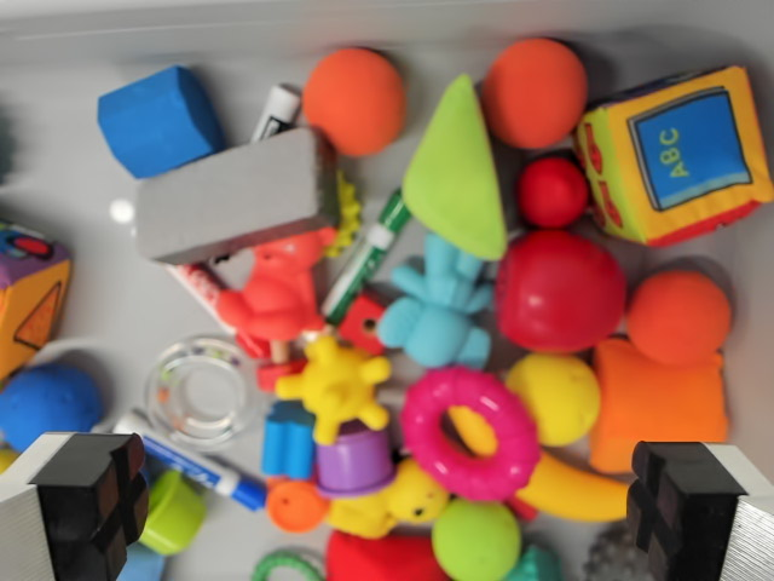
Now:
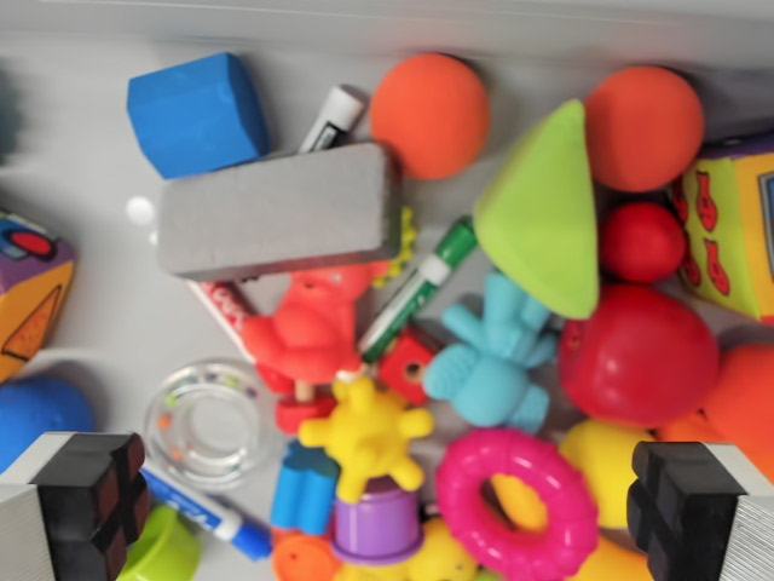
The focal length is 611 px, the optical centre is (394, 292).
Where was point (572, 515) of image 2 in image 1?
[513, 432]
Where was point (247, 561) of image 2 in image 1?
[247, 511]
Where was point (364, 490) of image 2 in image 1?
[337, 433]
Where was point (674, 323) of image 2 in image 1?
[581, 257]
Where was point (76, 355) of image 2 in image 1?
[81, 344]
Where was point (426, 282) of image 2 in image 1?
[373, 248]
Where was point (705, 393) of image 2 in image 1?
[618, 316]
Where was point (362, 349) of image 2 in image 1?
[325, 312]
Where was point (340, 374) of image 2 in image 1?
[306, 334]
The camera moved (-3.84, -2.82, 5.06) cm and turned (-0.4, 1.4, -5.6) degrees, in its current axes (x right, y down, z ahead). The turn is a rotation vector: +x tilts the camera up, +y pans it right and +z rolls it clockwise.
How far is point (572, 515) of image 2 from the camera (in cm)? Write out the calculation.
In image 1: (513, 432)
Lens distortion: small
Corrected for the turn = (513, 432) rotated by (0.4, -1.4, 5.6) degrees = (484, 437)
Parallax in x = 484 - 572 = -88 px
Pixels from centre = 484 - 394 = 90 px
Depth = (focal length * move right - pixels from centre * move ahead) / parallax = (611 * (-3.84) - 90 * 5.06) / (-88) = (-2346.24 - 455.4) / (-88) = -2801.64 / (-88) = 31.8 cm
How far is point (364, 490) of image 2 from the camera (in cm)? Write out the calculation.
In image 1: (337, 433)
Lens distortion: small
Corrected for the turn = (337, 433) rotated by (0.4, -1.4, 5.6) degrees = (309, 422)
Parallax in y = 422 - 490 = -68 px
Pixels from centre = 422 - 292 = 130 px
Depth = (focal length * move down - pixels from centre * move ahead) / parallax = (611 * (-2.82) - 130 * 5.06) / (-68) = (-1723.02 - 657.8) / (-68) = -2380.82 / (-68) = 35.0 cm
